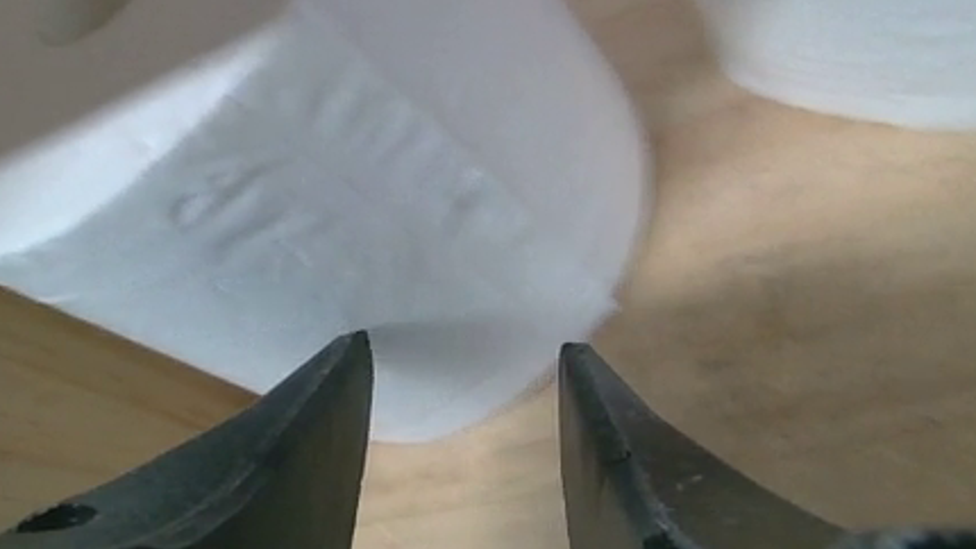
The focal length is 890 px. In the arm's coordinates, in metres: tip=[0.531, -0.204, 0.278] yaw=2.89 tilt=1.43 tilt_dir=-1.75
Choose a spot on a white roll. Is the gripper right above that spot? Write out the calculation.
White roll: at (264, 91)
Where the gripper would land: (562, 434)
Gap right in the image ~ 0.001 m
Gap up in the image ~ 0.015 m
Image right, in the arm's axes = (cos(yaw), sin(yaw)) = (cos(2.89), sin(2.89)) = (-0.969, 0.249)
Image up, in the arm's axes = (-sin(yaw), cos(yaw)) = (-0.249, -0.969)
Move = gap right * image right + gap up * image up = 0.001 * (-0.969, 0.249) + 0.015 * (-0.249, -0.969) = (-0.005, -0.014) m
Target = tip + move = (0.531, -0.204) + (-0.005, -0.014) = (0.526, -0.218) m
Length of the move = sqrt((-0.005)**2 + (-0.014)**2) = 0.015 m
Lined up (within 0.02 m)? 0.015 < 0.02, so yes
